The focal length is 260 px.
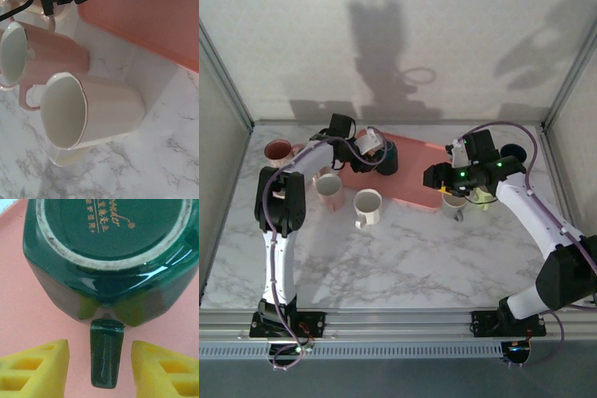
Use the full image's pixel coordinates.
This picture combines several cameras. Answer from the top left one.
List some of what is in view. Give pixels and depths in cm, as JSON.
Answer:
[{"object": "white mug", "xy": [95, 112], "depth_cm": 25.8}, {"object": "marble table", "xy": [180, 172], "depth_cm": 29.0}]

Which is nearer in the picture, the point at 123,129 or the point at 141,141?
the point at 123,129

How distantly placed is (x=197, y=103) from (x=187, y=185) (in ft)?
0.316

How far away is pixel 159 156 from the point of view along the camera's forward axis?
1.027 ft

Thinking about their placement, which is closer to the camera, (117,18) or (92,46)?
(117,18)

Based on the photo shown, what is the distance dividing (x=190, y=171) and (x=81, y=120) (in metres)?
0.145

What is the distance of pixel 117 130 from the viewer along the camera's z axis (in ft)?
0.972

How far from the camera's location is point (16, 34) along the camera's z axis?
14.37 inches

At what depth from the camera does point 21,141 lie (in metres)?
0.578

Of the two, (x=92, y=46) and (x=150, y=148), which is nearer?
(x=150, y=148)

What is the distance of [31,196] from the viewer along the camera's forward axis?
0.544 metres

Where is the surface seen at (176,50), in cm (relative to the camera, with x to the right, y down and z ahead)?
(9.2, -5.8, 29.9)

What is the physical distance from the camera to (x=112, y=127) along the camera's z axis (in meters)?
0.286

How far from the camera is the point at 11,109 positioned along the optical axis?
0.614m

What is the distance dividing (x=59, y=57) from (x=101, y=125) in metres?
0.144

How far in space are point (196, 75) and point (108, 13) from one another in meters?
0.173

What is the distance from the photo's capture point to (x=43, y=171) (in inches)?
20.16

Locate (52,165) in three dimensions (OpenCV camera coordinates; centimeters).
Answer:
(-8.8, 12.6, 48.8)
